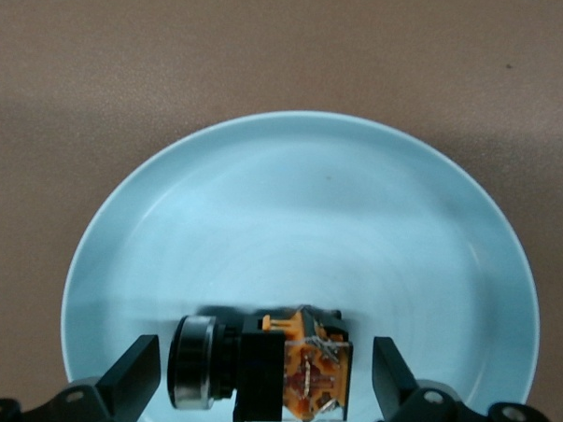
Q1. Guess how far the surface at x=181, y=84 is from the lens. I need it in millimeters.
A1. 143 mm

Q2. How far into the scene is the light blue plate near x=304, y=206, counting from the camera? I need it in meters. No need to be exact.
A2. 0.14 m

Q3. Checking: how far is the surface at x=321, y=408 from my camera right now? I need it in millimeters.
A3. 132 mm

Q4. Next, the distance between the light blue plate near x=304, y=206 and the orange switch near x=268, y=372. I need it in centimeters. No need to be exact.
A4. 6 cm

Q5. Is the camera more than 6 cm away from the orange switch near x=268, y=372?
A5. yep

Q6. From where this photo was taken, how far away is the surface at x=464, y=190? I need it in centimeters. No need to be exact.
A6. 13 cm

